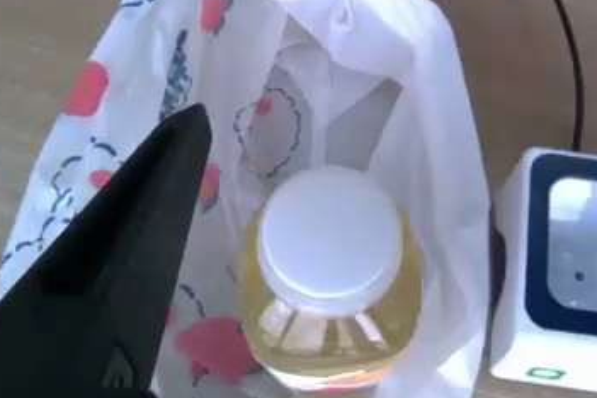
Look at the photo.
Width-wise, the white cap comes in at 3.9 centimetres.
